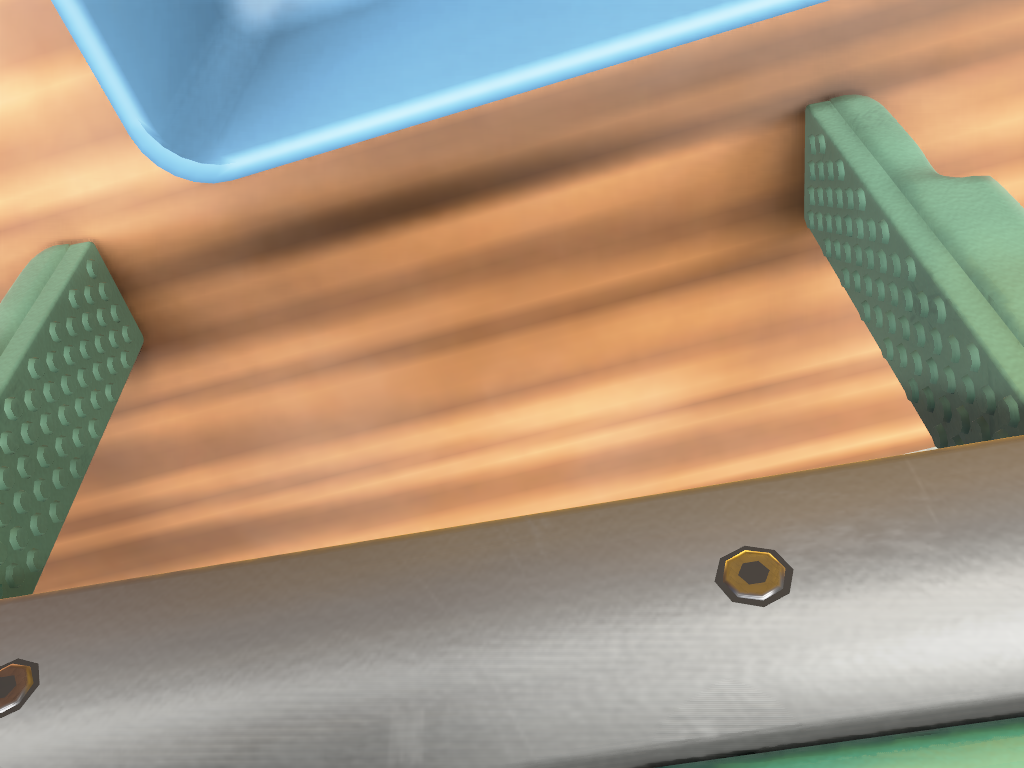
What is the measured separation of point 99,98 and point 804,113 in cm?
10.2

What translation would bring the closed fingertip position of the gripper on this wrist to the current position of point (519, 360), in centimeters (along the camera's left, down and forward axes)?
(-1.1, 2.0, 1.7)

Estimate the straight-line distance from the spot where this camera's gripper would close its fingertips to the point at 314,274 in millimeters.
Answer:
24

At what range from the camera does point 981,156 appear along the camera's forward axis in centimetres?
14.7

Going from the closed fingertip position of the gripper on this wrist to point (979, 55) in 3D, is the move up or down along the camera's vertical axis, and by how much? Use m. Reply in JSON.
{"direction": "up", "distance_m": 0.023}

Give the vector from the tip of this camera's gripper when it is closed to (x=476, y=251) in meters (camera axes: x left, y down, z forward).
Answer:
(-0.004, 0.003, 0.003)

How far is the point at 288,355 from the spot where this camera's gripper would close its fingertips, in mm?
38

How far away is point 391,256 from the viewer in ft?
0.502

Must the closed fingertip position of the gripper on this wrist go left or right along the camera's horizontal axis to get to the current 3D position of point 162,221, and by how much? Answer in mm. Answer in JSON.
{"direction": "left", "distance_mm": 45}

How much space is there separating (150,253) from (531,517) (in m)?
0.106

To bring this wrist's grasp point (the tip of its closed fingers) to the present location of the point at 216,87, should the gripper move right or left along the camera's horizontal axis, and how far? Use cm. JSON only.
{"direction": "left", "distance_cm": 2.6}

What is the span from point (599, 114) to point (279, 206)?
5.1cm

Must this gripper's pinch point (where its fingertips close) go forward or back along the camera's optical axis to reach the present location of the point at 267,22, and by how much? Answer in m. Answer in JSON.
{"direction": "back", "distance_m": 0.027}

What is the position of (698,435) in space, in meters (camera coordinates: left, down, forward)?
(-0.035, 0.010, 0.180)

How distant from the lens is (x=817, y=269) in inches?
6.23

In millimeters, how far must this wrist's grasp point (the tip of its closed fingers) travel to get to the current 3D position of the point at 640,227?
30

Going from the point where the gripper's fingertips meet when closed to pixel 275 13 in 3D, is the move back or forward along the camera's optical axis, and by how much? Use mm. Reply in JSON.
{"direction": "back", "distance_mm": 27}

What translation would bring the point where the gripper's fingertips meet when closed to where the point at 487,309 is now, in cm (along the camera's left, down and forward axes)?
(-0.5, 1.2, 1.0)

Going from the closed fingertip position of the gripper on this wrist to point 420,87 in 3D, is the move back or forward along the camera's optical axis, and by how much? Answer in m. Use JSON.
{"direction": "back", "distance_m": 0.048}

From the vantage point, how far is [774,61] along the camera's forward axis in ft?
0.446
